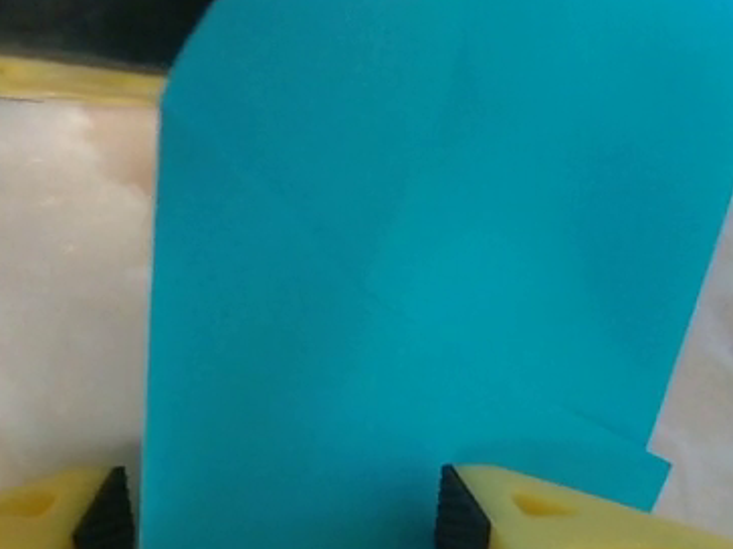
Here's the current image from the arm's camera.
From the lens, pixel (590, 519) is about 79 millimetres away.
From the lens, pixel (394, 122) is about 103 millimetres away.
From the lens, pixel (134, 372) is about 98 millimetres away.
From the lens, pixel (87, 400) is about 96 millimetres away.
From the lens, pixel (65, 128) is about 98 millimetres away.
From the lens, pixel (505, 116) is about 107 millimetres away.
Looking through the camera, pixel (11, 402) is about 94 millimetres away.
